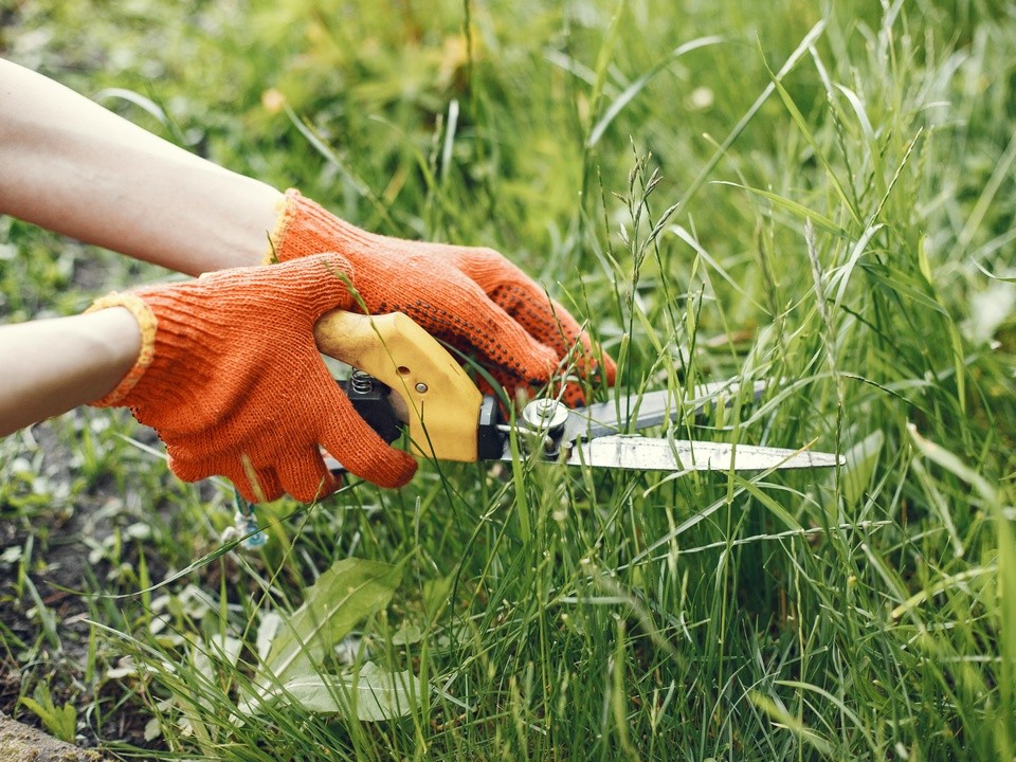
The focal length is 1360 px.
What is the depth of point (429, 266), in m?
0.68
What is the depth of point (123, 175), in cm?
70.2
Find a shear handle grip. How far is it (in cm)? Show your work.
Position in the image: (410, 378)
Opposite edges: (333, 310), (477, 446)
Size in the image = √((477 − 333)² + (446 − 310)²) = 198 px
Actual size ≈ 9.4 cm
Distance = focal length × actual size ÷ size in the image = 1360 × 9.4 ÷ 198 = 64.6 cm
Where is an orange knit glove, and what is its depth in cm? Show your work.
Position in the image: (452, 297)
Opposite edges: (280, 215), (614, 374)
Size in the image = √((614 − 280)² + (374 − 215)²) = 370 px
Actual size ≈ 18.6 cm
Distance = focal length × actual size ÷ size in the image = 1360 × 18.6 ÷ 370 = 68.4 cm
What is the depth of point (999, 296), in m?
0.81
